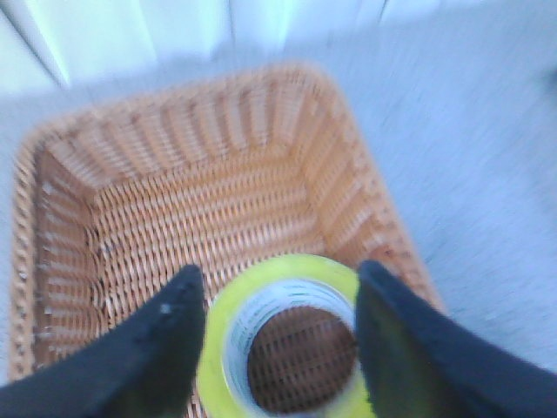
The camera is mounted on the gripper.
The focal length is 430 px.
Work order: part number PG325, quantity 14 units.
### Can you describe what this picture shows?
A close-up view from above shows a gripper's two dark fingers around a yellow-green ring, which looks like a roll of tape, over a brown basket on a bluish-grey surface.

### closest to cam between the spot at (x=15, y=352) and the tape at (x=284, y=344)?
the spot at (x=15, y=352)

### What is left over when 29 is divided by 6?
A remainder of 5.

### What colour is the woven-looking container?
The container is brown.

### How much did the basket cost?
The photo doesn't show what the basket cost, so I can't tell.

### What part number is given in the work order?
The part number is PG325.

